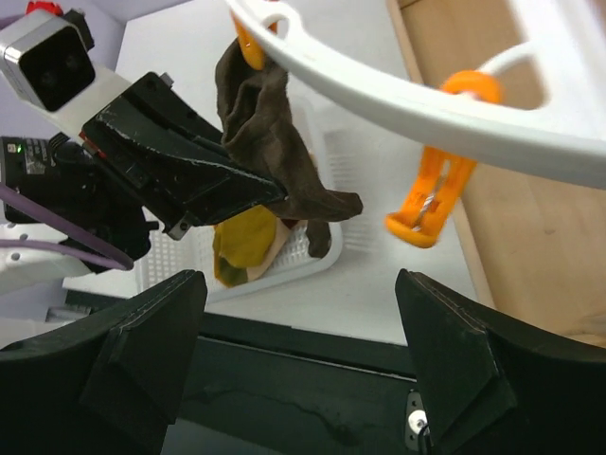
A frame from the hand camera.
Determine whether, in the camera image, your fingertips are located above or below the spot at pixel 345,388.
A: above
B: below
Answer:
A
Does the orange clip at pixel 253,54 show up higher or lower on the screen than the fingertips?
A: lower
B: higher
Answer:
B
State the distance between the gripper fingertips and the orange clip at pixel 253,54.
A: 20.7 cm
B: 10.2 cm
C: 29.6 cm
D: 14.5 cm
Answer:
B
